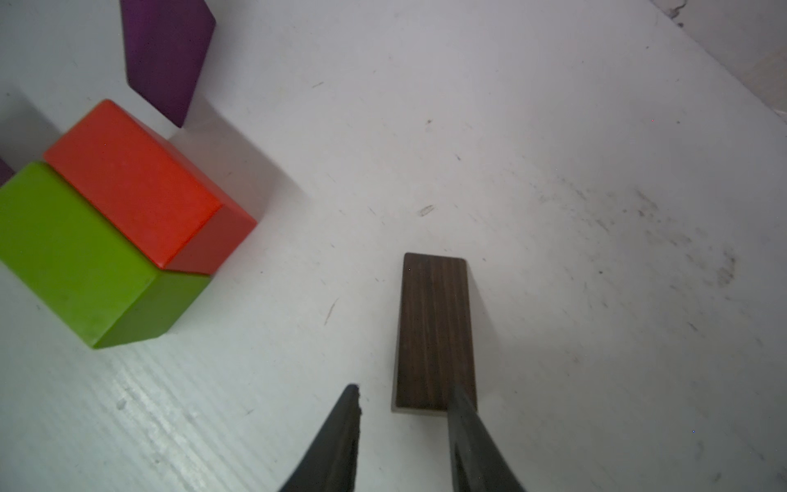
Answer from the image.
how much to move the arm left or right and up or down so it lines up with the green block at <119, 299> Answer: 9.2 centimetres left and 3.2 centimetres up to line up with the green block at <119, 299>.
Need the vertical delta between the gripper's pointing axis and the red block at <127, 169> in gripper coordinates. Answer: 6.6 centimetres up.
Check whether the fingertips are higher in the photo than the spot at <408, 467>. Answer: Yes.
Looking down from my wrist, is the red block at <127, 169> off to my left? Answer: Yes
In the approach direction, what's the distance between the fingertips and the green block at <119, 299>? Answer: About 1.0 centimetres along the axis.
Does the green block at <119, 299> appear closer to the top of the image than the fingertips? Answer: Yes.
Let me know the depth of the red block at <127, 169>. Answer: Looks like 9.7 centimetres.
